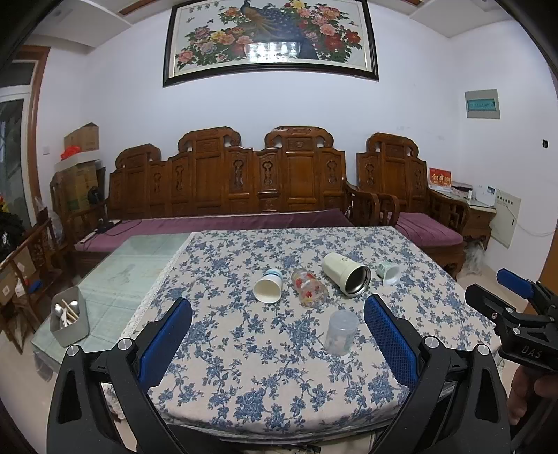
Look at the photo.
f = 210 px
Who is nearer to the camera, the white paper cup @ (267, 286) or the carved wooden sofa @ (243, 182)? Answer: the white paper cup
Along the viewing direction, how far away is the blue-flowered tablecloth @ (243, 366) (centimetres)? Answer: 35.2 cm
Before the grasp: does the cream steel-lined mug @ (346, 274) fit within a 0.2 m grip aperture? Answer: yes
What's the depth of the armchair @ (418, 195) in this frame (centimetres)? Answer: 155.9 cm
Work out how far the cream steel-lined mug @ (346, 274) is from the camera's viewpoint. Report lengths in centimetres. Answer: 50.8 cm
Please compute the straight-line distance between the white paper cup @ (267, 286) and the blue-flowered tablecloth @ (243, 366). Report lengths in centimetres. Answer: 21.1 cm
